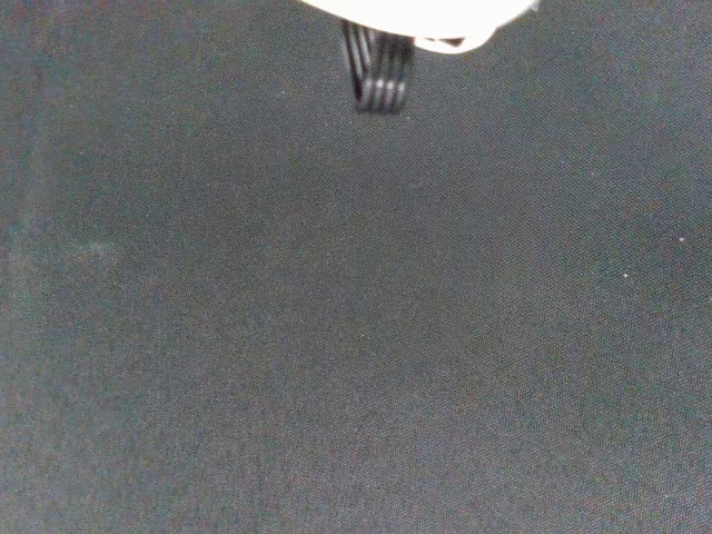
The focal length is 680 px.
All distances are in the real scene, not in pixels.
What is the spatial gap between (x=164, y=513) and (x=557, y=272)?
0.146 m

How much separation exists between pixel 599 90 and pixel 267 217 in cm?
11.0

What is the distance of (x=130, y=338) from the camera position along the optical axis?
8.91 inches

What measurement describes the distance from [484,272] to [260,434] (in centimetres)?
8.7

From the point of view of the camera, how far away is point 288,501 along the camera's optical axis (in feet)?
0.703

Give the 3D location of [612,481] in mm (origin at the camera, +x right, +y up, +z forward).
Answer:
(73, -62, 199)

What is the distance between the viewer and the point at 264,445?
21.7 centimetres

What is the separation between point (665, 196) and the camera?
20.1cm

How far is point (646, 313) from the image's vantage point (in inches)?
7.88

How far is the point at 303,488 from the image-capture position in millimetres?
214

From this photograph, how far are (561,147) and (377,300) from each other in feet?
0.239

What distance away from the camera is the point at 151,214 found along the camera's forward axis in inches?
8.96

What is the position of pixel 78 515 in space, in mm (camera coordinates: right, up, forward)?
(-92, -82, 226)

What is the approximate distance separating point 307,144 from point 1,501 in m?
0.158

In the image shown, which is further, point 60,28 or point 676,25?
point 60,28

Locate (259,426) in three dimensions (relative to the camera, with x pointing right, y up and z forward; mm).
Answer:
(-32, -51, 217)

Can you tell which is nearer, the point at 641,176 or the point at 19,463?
the point at 641,176

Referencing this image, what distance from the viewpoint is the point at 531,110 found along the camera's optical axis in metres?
0.209

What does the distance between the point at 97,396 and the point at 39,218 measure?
0.064 meters

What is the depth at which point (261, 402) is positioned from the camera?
0.218m

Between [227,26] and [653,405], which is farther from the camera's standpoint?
[227,26]
